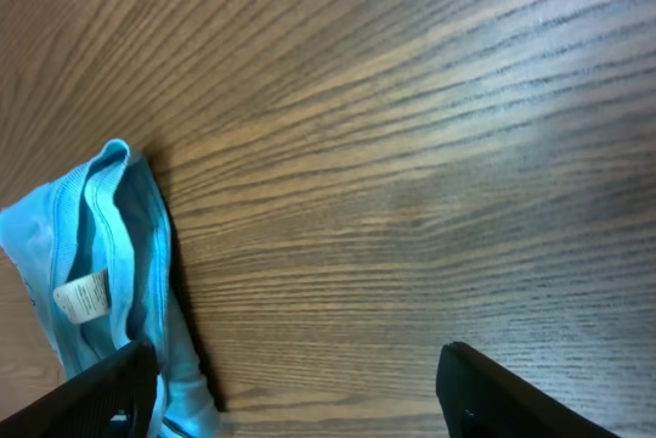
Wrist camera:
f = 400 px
Q1. Swinging the camera to the left, is the blue cloth located at 85,226 lost from view later or earlier than the middle of the current shot?
A1. later

Q2. With sorted(objs, key=lambda o: o.x), would the blue cloth located at 85,226 appear after or before a detection at the image's centre column?
A2. before

